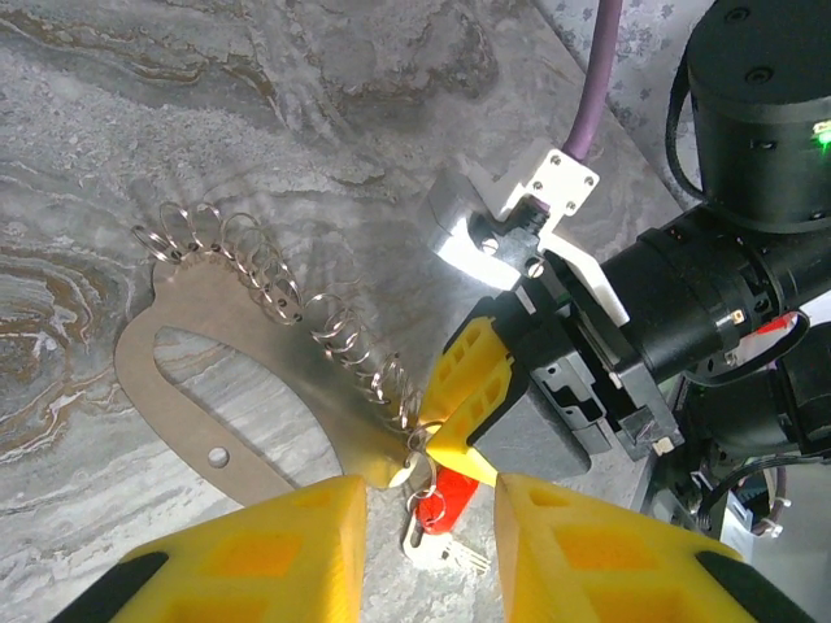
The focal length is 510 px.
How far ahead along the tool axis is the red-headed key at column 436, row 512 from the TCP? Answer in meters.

The red-headed key at column 436, row 512: 0.111 m.

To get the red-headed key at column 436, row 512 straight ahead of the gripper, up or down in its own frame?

Shift down.

